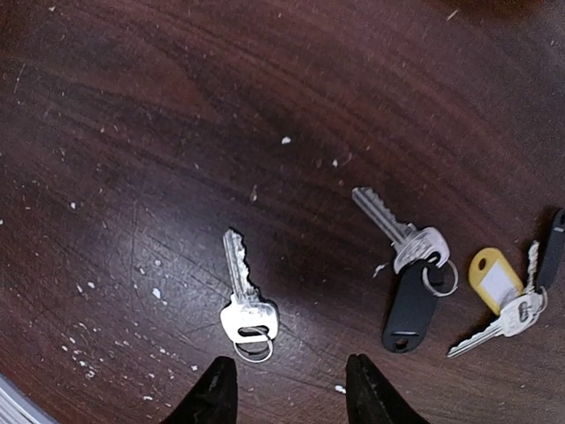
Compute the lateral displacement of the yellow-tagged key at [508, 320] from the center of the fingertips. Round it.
right 11 centimeters
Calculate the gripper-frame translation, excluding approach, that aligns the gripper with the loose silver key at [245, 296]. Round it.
left 2 centimeters / up 0 centimeters
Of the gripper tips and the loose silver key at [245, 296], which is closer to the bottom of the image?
the gripper tips
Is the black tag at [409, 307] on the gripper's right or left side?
right
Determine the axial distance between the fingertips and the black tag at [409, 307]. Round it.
3 centimeters
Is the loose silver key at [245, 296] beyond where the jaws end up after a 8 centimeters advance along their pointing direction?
nope
